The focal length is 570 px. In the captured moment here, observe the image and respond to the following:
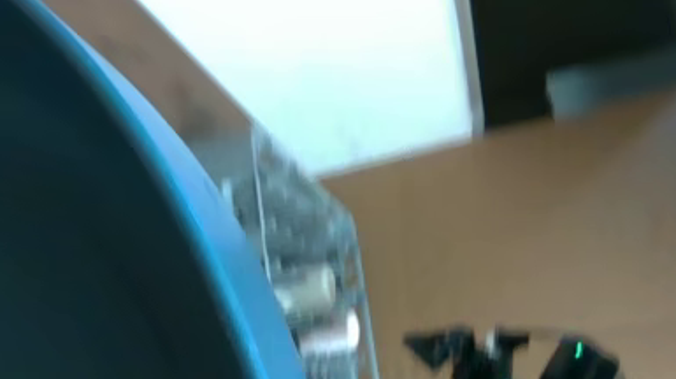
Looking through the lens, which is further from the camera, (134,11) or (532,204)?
(532,204)

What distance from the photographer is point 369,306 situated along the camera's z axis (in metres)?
1.108

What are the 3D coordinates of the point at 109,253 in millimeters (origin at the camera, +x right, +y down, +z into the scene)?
(-49, 14, 119)

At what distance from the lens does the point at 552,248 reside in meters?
1.064

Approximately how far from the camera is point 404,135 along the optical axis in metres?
1.153

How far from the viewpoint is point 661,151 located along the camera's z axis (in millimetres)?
1078

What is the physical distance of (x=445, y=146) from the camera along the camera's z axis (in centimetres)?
119.1

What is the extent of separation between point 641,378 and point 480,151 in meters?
0.499

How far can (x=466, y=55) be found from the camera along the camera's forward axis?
3.028 feet

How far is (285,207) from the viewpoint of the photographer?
81.3 cm

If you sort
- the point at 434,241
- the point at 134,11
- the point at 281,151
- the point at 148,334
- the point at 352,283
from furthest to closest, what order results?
the point at 434,241 → the point at 352,283 → the point at 281,151 → the point at 134,11 → the point at 148,334

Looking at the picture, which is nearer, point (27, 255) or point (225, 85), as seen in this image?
point (27, 255)

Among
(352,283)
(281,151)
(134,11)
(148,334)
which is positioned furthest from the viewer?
(352,283)

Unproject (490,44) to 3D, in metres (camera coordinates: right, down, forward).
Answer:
(0.303, -0.287, 1.186)

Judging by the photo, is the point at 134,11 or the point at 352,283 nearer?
the point at 134,11

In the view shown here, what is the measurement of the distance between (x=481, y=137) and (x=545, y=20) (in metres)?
0.262

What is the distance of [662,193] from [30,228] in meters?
1.130

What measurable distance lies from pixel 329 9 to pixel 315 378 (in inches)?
21.34

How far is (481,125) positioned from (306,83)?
42.1 centimetres

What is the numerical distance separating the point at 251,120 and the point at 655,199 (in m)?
0.733

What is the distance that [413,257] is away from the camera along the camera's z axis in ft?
3.685

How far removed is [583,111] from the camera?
45.29 inches

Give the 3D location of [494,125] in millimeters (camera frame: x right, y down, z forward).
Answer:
(316, -128, 1195)
